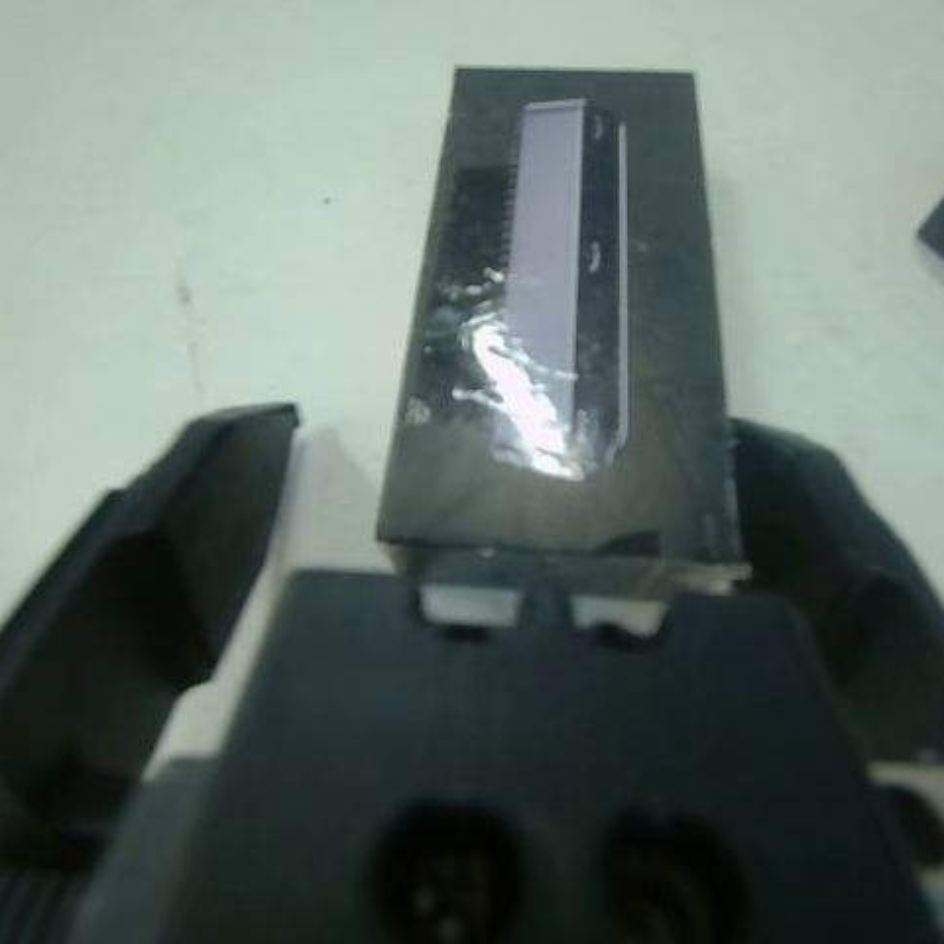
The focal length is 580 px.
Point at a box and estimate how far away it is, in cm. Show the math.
Position in the image: (561, 431)
Edge pixels: (412, 329), (718, 335)
Span in pixels = sqrt((718 - 412)^2 + (335 - 329)^2) = 306 px
Physical span: about 5.2 cm
Distance from the camera = focal length * physical span / span in pixels = 580 * 5.2 / 306 = 9.9 cm
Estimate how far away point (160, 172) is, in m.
0.16
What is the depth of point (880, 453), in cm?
11.3
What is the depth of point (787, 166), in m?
0.15
